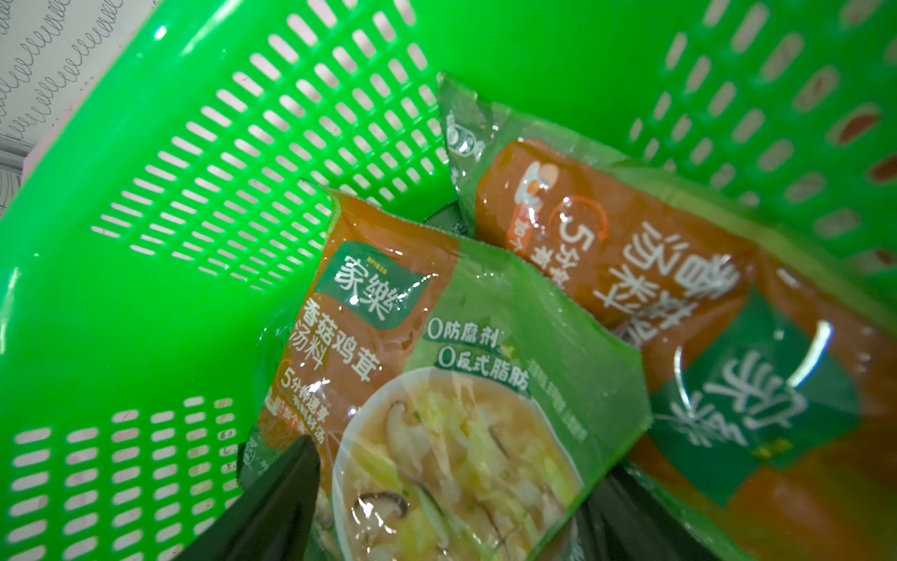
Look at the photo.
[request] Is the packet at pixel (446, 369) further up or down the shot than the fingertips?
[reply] up
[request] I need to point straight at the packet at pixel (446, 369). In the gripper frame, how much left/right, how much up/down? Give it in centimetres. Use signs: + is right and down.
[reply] 0.1, -2.4
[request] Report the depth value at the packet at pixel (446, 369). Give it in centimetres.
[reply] 9.1
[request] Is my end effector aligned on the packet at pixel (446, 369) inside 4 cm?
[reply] yes
